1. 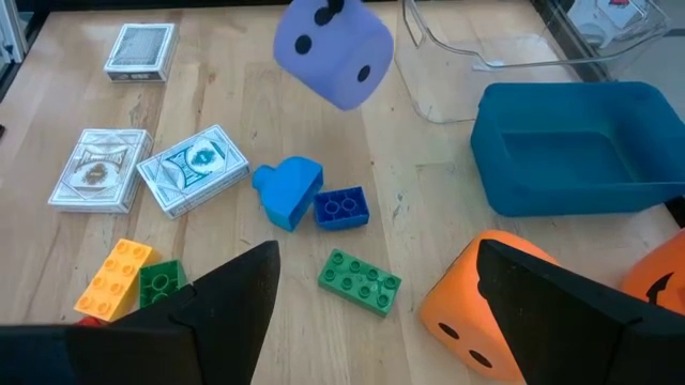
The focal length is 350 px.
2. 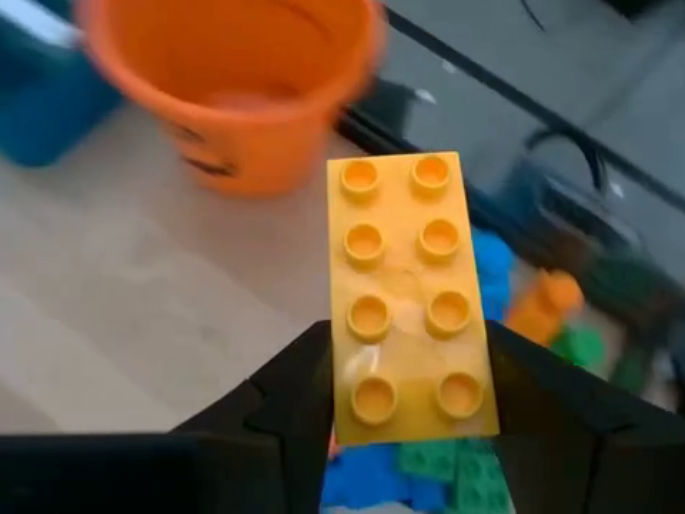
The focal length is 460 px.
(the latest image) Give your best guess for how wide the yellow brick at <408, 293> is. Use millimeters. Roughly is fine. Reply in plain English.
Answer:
The span of the yellow brick at <408, 293> from edge to edge is 32 mm.
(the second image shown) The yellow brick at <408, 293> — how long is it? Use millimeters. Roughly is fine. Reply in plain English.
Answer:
At full length, the yellow brick at <408, 293> measures close to 63 mm.
